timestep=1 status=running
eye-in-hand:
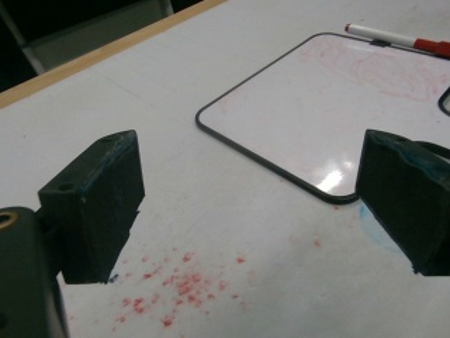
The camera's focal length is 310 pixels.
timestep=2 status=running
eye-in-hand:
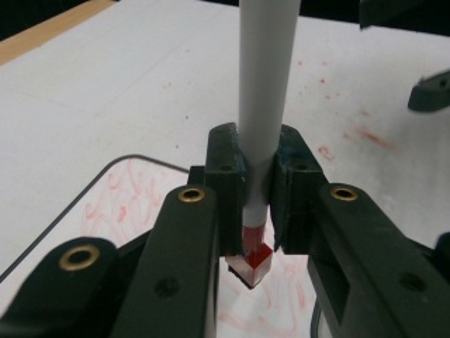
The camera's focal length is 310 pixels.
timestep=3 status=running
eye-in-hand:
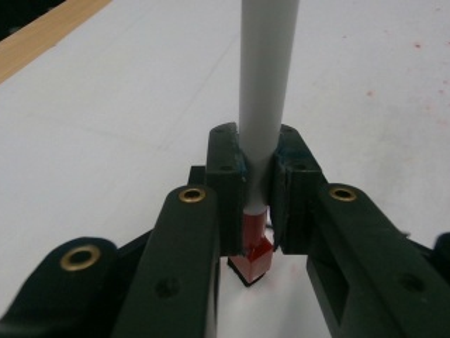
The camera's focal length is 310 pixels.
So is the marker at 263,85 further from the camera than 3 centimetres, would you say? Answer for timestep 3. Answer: yep
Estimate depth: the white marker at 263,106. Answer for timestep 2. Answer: Maybe 7.7 centimetres.
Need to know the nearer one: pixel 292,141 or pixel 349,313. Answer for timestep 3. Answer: I'd say pixel 349,313.
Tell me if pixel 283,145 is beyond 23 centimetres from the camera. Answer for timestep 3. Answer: nope
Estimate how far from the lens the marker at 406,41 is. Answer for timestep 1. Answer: Close to 30.8 centimetres.
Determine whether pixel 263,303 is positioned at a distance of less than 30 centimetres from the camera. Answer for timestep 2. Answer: yep
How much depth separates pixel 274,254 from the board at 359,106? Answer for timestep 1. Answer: Just about 7.4 centimetres.
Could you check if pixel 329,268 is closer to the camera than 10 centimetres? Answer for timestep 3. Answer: yep
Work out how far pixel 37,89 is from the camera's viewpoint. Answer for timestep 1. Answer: 37.4 centimetres.
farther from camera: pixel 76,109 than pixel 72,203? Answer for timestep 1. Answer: yep
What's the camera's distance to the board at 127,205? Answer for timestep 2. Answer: It's 19.8 centimetres away.
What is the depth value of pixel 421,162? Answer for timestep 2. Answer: It's roughly 22.1 centimetres from the lens.
